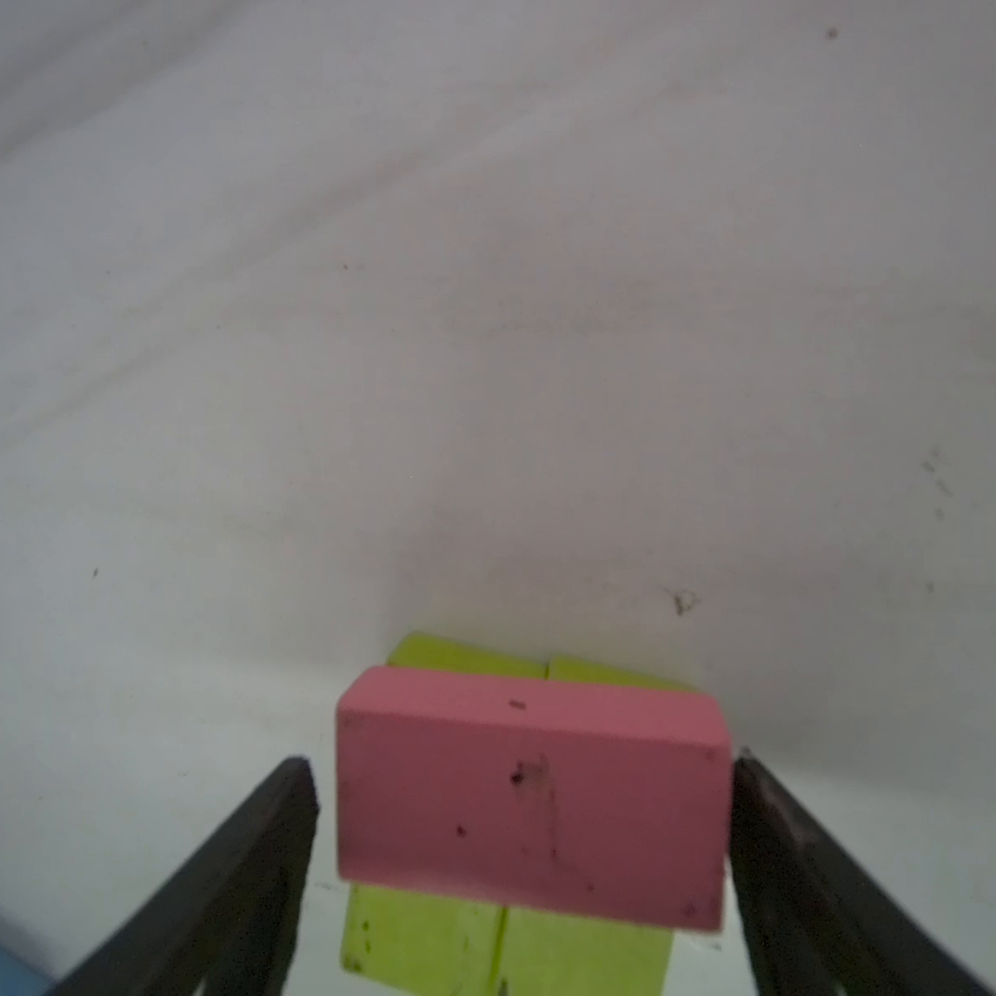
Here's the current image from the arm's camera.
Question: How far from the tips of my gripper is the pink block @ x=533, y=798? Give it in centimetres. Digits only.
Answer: 1.1

